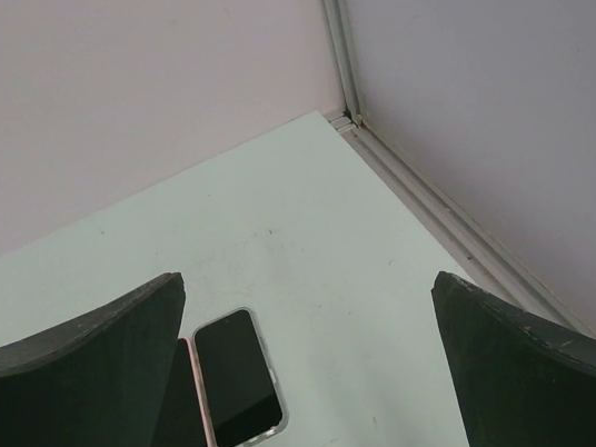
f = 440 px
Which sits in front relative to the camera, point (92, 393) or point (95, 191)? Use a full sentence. Measured from the camera, the closer of point (92, 393) and point (95, 191) is point (92, 393).
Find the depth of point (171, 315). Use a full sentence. Seen from the camera, point (171, 315) lies at a depth of 139 mm.
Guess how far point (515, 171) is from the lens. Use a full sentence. Point (515, 171) lies at roughly 447 mm from the camera.
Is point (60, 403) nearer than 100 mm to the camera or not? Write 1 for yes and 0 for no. 1
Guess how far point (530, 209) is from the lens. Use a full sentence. Point (530, 209) lies at roughly 449 mm from the camera.
